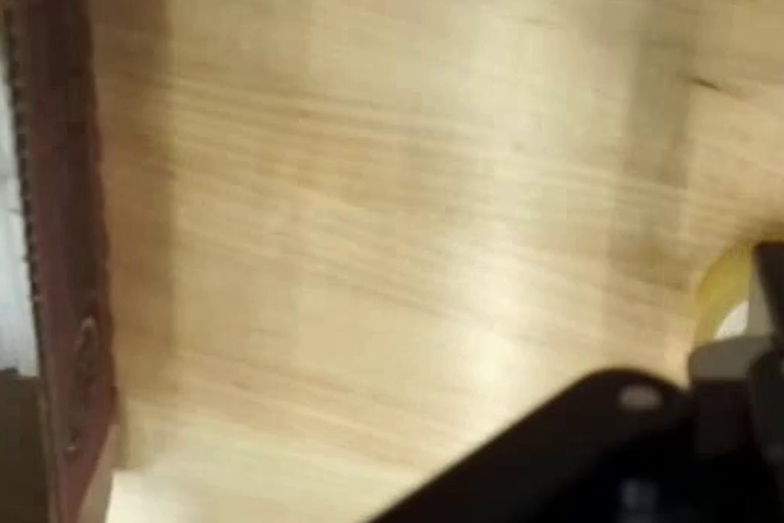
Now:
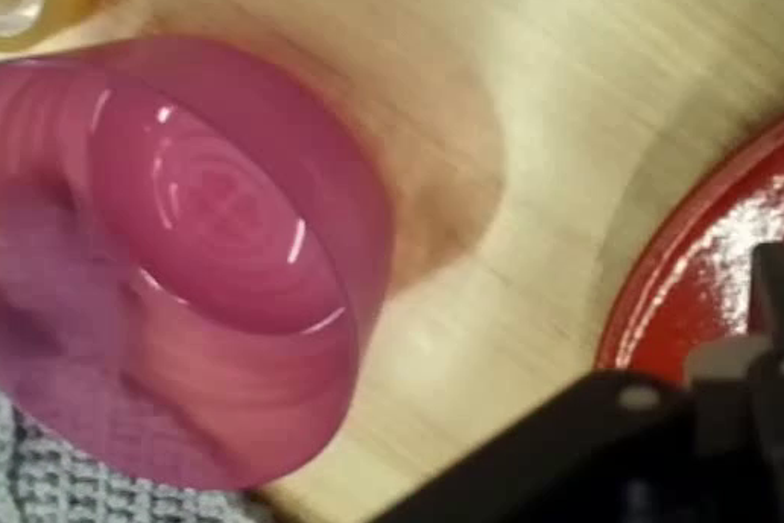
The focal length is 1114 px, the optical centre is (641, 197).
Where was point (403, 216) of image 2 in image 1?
out of view
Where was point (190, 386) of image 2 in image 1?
out of view
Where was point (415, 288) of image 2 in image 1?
out of view
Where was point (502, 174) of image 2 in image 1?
out of view
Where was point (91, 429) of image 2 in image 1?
out of view
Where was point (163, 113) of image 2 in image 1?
out of view
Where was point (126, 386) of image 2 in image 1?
out of view
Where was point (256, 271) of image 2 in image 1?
out of view
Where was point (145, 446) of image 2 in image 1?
out of view
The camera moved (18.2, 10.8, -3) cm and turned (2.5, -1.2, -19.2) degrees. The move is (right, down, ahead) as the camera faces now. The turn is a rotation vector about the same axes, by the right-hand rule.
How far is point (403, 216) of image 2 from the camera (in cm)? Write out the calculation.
In image 1: out of view, so can't triangulate
Depth ~ 28.5 cm
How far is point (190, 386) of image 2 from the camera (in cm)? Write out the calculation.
In image 1: out of view, so can't triangulate
Depth ~ 31.1 cm
